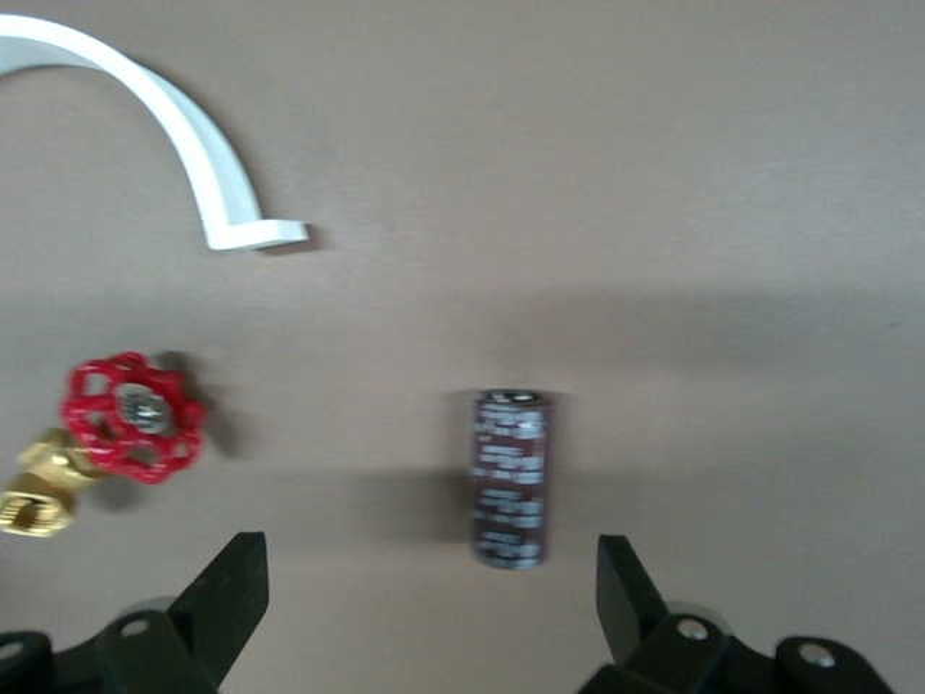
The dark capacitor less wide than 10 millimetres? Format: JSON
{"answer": false}
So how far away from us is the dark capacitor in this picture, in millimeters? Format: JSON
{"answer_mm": 197}
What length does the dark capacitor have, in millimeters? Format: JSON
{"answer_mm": 64}
